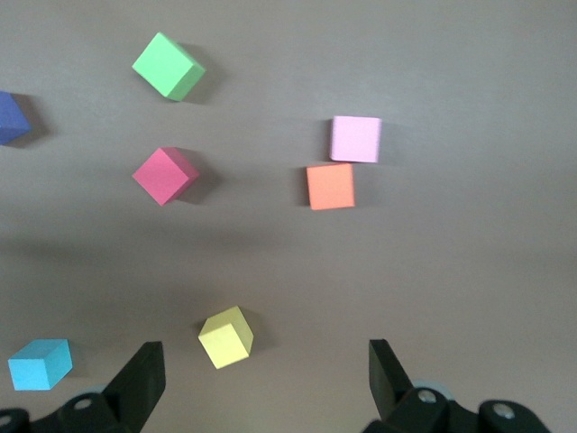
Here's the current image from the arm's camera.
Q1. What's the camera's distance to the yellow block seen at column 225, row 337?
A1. 21.5 inches.

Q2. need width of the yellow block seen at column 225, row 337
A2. 3.0 inches.

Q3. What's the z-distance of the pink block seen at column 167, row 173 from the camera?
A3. 19.5 inches.

